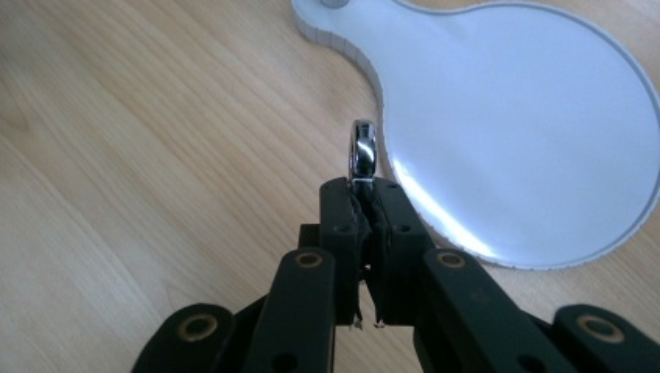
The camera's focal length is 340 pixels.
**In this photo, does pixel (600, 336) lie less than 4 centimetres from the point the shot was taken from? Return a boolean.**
False

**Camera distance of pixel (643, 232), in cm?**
About 20.3 centimetres

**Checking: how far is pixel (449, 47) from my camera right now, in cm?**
About 21.3 centimetres

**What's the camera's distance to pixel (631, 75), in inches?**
About 8.2 inches

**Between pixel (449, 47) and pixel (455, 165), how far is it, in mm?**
About 77 millimetres

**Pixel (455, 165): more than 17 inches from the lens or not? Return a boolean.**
False

